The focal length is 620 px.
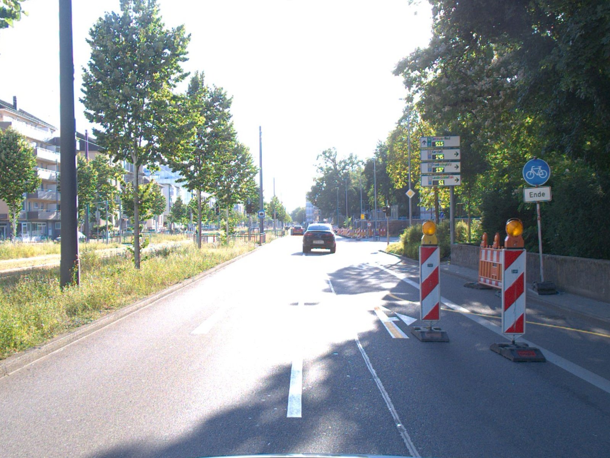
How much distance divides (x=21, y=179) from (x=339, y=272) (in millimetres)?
23351

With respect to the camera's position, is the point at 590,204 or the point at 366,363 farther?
the point at 590,204

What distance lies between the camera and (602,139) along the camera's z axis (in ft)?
56.9

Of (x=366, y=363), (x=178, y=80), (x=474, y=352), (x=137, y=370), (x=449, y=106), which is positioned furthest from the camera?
(x=449, y=106)

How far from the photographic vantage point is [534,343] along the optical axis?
28.2ft

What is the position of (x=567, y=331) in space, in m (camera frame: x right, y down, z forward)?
(4.12, 1.53, 9.79)

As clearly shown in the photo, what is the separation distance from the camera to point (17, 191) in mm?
35936

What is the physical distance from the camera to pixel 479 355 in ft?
25.7

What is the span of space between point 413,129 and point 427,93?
15972 millimetres

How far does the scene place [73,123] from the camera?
1185 centimetres

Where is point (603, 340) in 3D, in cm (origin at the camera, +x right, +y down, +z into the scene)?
(429, 152, 899)

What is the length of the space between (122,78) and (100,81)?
67 cm

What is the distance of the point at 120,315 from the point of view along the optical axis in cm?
1014

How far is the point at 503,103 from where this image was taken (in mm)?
20918

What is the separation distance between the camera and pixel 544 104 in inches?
630

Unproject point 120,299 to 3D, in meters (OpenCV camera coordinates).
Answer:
(-3.61, 1.30, 11.95)

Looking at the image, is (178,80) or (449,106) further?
(449,106)

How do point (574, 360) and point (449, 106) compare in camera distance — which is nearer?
point (574, 360)

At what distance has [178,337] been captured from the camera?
8.77m

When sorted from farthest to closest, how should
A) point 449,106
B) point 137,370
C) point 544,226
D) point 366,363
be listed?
point 449,106 > point 544,226 > point 366,363 > point 137,370

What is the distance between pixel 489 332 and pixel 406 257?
2185 centimetres

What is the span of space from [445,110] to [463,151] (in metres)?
7.85

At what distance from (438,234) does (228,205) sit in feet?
43.0
